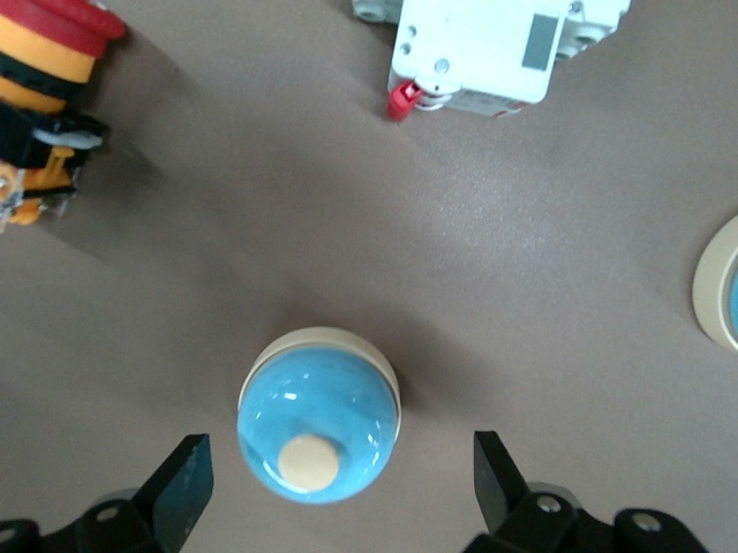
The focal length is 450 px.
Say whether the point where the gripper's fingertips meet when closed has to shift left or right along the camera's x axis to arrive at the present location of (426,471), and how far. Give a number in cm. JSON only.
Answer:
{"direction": "right", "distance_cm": 3.4}

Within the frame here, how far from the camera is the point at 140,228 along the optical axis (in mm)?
167

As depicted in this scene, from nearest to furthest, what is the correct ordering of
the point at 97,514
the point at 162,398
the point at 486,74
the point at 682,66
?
the point at 97,514, the point at 486,74, the point at 682,66, the point at 162,398

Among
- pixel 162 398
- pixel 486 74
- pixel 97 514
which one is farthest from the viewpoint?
pixel 162 398

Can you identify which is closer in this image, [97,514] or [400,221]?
[97,514]

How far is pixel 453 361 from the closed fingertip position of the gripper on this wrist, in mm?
54

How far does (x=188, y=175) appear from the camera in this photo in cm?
16.3

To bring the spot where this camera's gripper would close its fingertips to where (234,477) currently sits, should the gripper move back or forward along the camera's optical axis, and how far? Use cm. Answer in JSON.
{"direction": "forward", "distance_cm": 2.7}

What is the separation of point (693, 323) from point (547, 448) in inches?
3.07

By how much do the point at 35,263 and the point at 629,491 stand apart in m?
0.262

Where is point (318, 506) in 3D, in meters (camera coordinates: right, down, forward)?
(-0.023, 0.100, 0.194)

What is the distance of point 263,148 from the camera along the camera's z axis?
16.1cm

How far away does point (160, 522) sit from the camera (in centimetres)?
11.4

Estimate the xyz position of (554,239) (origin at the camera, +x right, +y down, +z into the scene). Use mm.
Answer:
(69, -15, 169)

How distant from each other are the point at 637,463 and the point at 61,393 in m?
0.244

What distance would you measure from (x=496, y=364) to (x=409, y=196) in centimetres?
7.6

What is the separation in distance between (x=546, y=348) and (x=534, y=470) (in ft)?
0.184

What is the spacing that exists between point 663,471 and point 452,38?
0.196 m

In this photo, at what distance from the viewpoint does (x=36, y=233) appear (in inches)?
6.56

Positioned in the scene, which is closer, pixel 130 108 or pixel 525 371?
pixel 130 108

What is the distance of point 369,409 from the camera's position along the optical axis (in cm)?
15.3

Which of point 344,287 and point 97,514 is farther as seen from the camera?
point 344,287

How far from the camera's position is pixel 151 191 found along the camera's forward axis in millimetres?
164

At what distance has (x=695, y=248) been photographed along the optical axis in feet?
0.559

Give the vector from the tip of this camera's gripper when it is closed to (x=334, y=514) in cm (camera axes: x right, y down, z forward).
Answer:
(-0.5, 4.4, 3.1)

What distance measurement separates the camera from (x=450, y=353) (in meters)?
0.179

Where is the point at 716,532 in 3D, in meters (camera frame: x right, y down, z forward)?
(0.154, 0.114, 0.198)
